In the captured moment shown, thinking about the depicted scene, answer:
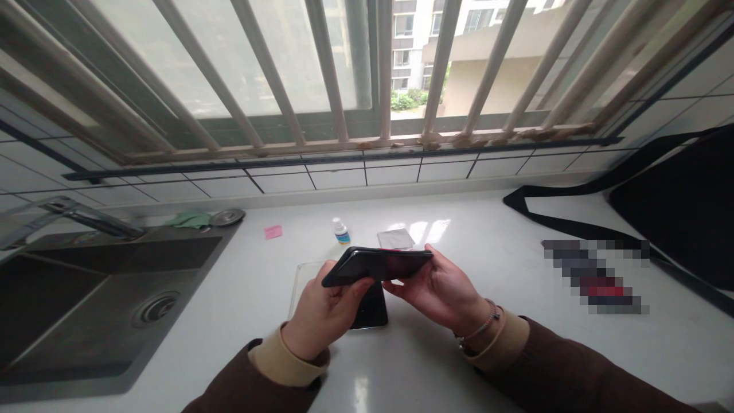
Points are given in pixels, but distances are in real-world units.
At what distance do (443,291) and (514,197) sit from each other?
1.458ft

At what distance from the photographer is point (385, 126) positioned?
0.419 metres

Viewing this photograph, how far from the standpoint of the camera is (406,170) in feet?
1.670

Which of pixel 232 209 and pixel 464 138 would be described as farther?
pixel 232 209

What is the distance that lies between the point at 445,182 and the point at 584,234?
34.3 cm

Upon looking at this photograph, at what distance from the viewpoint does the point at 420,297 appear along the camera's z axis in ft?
0.908

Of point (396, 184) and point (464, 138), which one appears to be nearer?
point (464, 138)

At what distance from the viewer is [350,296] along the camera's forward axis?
0.730 feet

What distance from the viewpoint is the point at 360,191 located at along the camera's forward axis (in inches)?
21.44

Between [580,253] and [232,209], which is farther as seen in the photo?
[232,209]

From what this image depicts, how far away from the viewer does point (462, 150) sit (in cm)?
46.6

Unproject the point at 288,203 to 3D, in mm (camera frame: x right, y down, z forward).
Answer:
(-247, -15, 542)

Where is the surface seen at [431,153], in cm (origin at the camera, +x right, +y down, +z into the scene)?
(15.0, -18.2, 46.4)

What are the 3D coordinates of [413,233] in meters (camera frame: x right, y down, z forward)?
(0.106, 0.088, 0.473)

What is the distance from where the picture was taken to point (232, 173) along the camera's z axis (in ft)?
1.536

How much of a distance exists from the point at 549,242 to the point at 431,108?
46.4cm

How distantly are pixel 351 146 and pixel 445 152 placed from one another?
0.783ft

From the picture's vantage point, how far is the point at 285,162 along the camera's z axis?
45.5cm

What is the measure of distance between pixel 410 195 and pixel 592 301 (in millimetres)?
464

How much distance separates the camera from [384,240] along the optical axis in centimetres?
43.6

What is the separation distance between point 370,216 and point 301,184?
0.751 feet
